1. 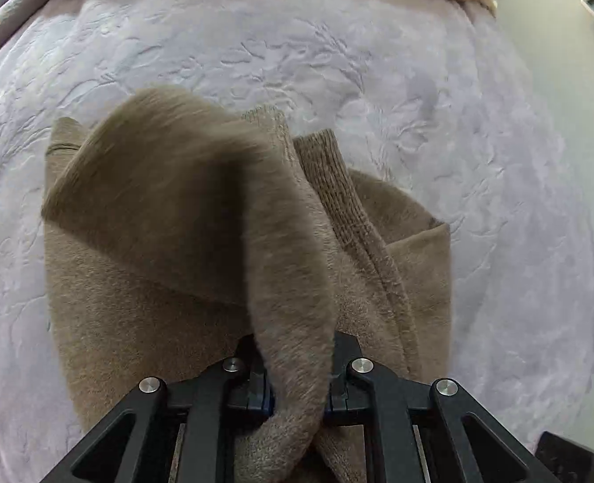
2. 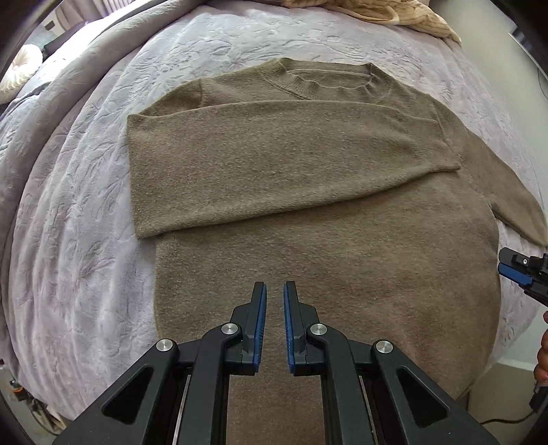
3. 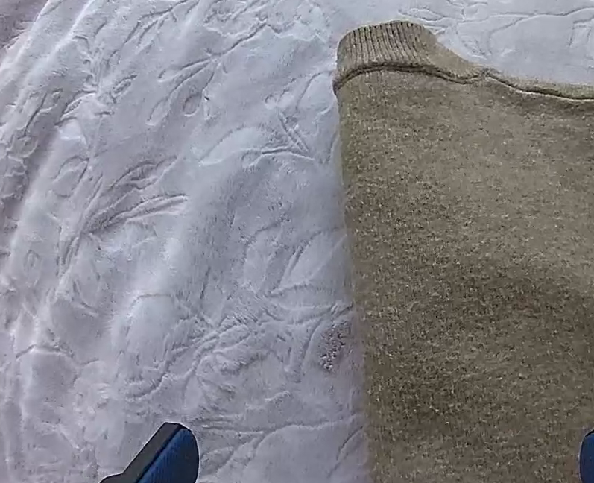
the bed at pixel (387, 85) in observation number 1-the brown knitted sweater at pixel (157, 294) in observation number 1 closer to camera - The brown knitted sweater.
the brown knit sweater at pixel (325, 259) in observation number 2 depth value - 16.3 cm.
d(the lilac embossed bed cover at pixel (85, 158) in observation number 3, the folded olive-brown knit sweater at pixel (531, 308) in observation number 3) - 26.4 cm.
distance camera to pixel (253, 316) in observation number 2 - 8.5 cm.
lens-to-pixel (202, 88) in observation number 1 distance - 16.6 cm.
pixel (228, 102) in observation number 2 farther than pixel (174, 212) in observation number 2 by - 3.1 cm.
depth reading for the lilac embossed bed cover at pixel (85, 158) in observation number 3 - 26.9 cm.
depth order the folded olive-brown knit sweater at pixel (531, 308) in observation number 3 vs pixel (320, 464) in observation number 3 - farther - Pixel (320, 464) in observation number 3.
